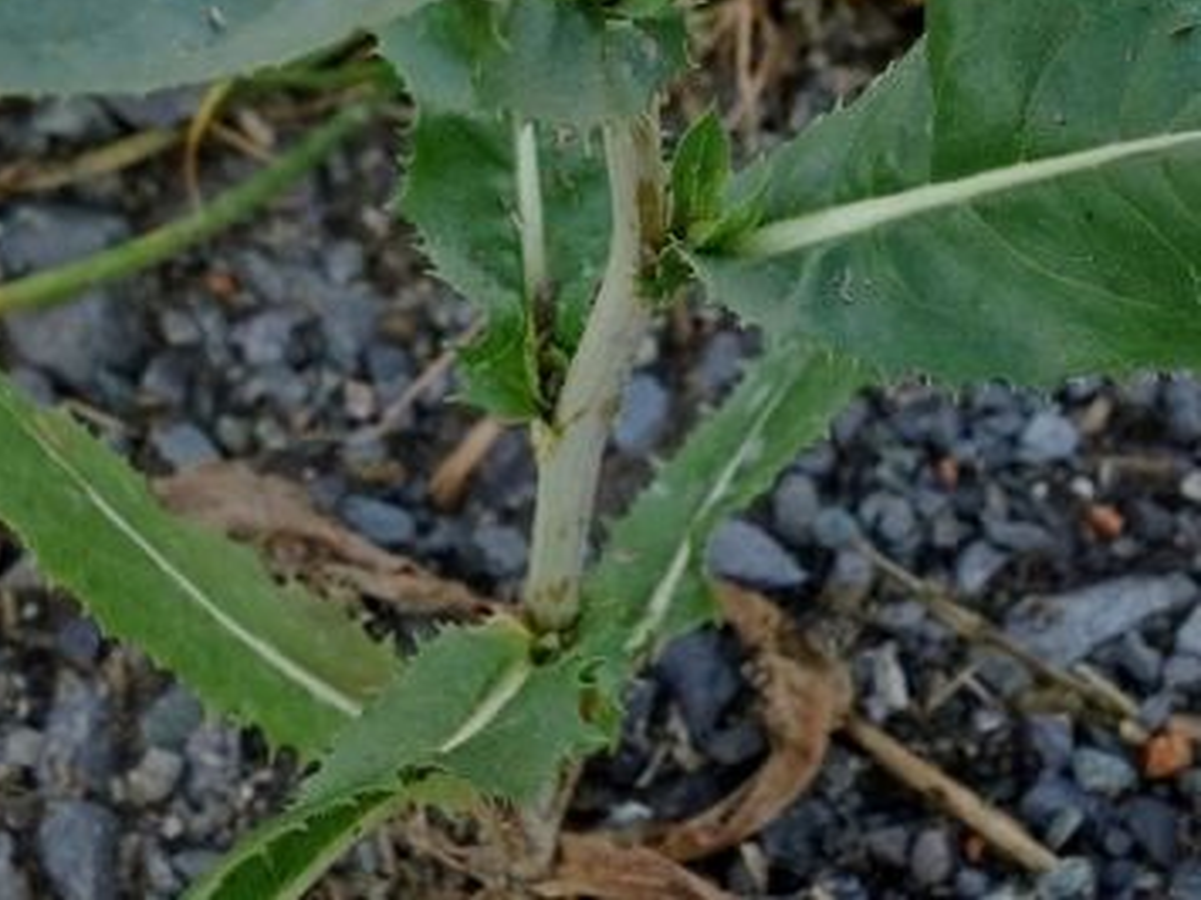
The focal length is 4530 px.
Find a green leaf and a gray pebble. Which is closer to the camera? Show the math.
Green leaf: at (106, 519), depth ≈ 50.5 cm
Gray pebble: at (79, 739), depth ≈ 58.2 cm
Compare the depths: 50.5 < 58.2
Closer: green leaf
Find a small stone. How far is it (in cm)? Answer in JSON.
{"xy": [1097, 614], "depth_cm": 58.1}
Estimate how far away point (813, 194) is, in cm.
45.6
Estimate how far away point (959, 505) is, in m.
0.599
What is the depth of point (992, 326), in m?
0.441
